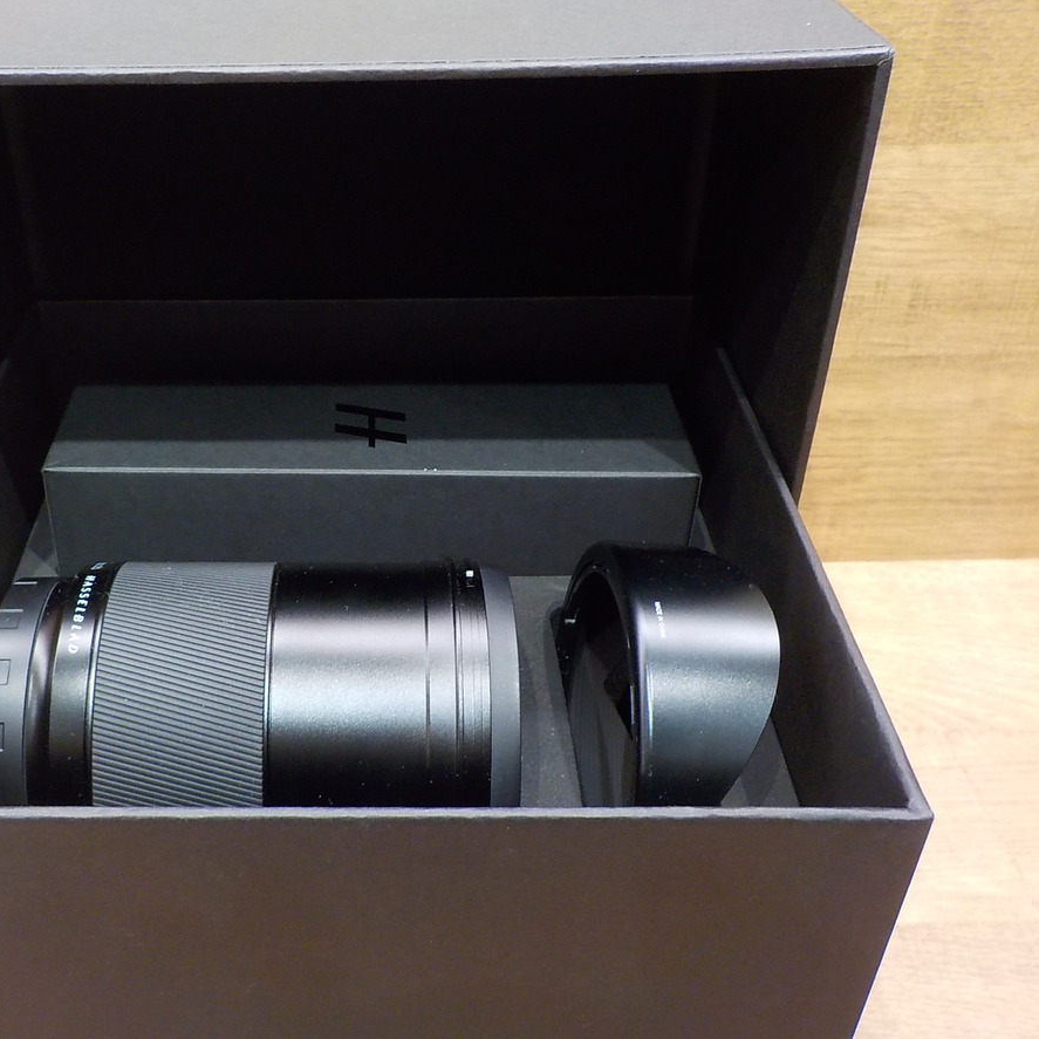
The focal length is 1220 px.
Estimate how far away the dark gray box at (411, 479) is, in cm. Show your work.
Endpoints: (45, 479), (701, 479)
True span: about 22.4 cm
Span in pixels = 701 - 45 = 656 px
Distance from the camera = focal length * true span / span in pixels = 1220 * 22.4 / 656 = 41.7 cm
